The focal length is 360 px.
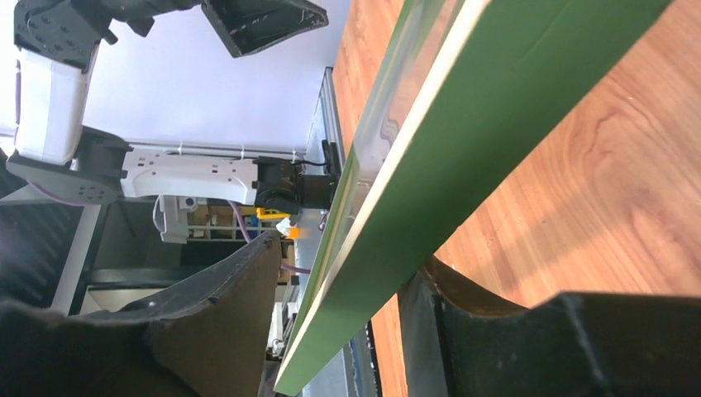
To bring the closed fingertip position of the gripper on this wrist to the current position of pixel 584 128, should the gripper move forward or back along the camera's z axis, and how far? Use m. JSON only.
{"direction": "forward", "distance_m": 0.032}

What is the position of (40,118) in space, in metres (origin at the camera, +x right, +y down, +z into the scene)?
(-0.354, -0.090, 0.406)

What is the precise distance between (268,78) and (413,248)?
788 millimetres

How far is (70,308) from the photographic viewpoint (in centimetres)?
354.9

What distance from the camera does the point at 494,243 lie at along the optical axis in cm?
24.3

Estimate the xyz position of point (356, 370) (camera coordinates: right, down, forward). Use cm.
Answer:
(1.4, 25.0, 50.9)

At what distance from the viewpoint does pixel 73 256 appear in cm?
378.5

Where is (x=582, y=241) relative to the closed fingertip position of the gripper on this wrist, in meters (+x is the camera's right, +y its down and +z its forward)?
(0.126, 0.005, 0.030)

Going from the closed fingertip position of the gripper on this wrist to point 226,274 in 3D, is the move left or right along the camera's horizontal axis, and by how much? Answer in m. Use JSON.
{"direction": "left", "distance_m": 0.027}

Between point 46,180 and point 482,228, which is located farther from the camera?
point 46,180

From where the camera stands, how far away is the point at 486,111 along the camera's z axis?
6.3 cm

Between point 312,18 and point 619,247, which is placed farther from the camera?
point 312,18

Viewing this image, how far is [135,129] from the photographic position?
88.0cm

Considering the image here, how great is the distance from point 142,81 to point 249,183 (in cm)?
42.0

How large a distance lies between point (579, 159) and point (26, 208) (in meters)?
4.307

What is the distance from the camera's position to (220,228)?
17.075ft

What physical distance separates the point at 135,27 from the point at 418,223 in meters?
0.376

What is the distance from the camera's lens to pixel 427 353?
79 millimetres

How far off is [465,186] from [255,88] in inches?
32.36

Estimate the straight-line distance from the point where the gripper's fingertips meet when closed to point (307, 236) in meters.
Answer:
0.804

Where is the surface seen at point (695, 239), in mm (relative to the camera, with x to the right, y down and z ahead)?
(133, 16, 135)

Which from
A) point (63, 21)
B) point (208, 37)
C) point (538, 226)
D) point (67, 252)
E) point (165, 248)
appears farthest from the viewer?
point (165, 248)

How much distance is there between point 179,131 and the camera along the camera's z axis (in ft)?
2.960

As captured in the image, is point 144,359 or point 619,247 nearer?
point 144,359

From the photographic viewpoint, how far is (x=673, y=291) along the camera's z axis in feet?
0.461

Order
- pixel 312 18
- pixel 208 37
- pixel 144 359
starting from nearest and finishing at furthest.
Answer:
pixel 144 359
pixel 312 18
pixel 208 37

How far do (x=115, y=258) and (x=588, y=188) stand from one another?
15.681 ft
